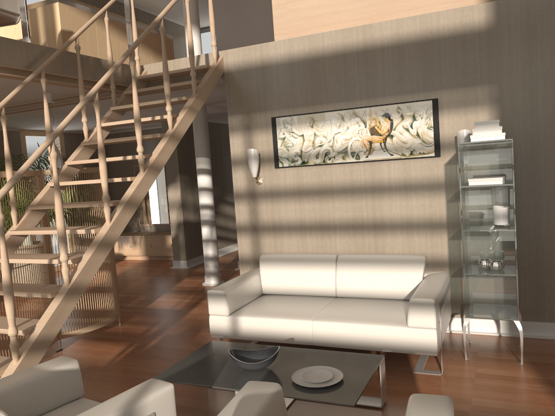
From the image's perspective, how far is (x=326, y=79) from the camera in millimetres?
4729

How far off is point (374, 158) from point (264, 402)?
2.92 metres

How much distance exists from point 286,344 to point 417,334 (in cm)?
131

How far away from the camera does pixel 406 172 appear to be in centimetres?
452

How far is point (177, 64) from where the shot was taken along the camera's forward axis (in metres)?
5.35

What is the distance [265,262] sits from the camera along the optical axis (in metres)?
4.66

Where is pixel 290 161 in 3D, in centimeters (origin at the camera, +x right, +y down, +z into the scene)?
(12, -44, 494)

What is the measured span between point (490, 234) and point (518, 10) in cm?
176

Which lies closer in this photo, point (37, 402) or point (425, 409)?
point (425, 409)

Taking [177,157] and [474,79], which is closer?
[474,79]

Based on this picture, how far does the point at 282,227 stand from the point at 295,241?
191mm

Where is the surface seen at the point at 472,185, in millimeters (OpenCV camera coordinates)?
(1413, -166, 3784)

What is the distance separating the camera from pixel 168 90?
429 centimetres

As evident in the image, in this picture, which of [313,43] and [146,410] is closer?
[146,410]

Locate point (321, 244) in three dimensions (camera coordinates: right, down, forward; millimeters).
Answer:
(417, 343, 4911)

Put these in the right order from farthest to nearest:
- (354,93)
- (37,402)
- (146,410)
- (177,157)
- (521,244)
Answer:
(177,157), (354,93), (521,244), (37,402), (146,410)

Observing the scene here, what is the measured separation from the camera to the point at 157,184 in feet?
31.7

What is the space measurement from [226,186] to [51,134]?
20.9ft

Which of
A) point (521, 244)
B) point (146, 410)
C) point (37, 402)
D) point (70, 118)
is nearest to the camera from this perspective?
point (146, 410)

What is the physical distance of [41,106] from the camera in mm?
6079

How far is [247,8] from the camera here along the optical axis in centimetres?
890

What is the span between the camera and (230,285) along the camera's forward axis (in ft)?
14.0

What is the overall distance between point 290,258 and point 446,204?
4.64ft
